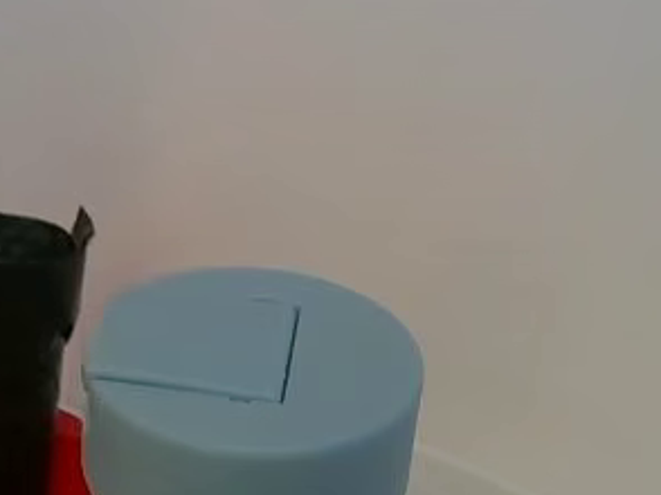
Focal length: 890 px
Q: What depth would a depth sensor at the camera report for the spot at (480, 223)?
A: Approximately 14.2 in.
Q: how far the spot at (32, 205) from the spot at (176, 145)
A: My estimate is 3.6 in.
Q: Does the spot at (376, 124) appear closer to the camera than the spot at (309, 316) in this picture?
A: no
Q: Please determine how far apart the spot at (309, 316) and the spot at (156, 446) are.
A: 1.3 in
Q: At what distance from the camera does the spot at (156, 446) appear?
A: Estimated at 4.1 in.
